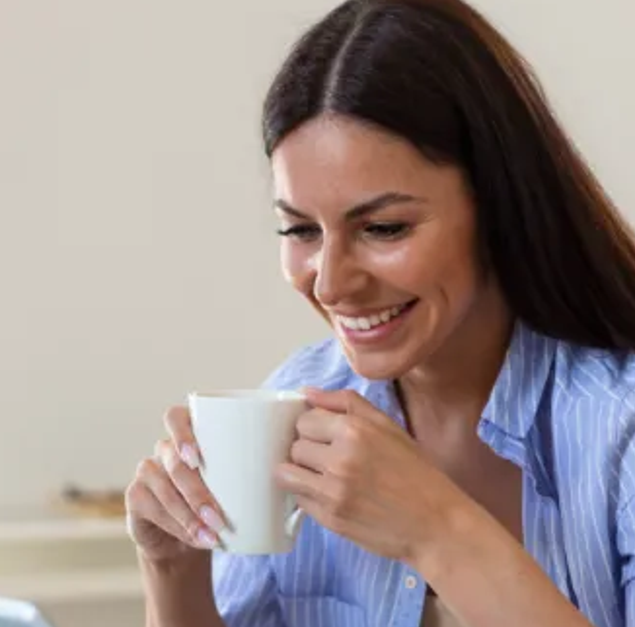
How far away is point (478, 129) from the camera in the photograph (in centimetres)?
131

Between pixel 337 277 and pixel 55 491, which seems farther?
pixel 55 491

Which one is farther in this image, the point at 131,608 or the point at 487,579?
the point at 131,608

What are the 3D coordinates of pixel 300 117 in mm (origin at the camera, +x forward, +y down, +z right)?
(1334, -140, -12)

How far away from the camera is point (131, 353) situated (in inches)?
135

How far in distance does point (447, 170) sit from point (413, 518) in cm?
31

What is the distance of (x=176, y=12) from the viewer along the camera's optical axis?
3.49 m

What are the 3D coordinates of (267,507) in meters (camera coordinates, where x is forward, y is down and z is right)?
(1.09, 0.11, -0.03)

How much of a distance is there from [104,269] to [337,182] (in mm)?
2156

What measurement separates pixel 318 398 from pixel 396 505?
8 cm

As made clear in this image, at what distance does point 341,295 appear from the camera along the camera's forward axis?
128 centimetres

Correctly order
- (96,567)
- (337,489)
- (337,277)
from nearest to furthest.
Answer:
(337,489) < (337,277) < (96,567)

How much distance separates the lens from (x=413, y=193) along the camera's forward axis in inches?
50.7

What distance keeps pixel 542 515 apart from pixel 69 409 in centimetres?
211

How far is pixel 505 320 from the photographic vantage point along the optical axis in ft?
4.69

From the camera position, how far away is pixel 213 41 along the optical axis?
3.53 meters

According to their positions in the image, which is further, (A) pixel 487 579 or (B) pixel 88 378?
(B) pixel 88 378

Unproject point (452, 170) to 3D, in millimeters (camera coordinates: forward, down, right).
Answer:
(1311, -100, 95)

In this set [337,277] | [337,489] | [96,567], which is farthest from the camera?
[96,567]

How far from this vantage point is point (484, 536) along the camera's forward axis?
108cm

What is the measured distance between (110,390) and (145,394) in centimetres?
7

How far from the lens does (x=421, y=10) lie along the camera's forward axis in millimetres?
1344

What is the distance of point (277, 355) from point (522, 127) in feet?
7.44
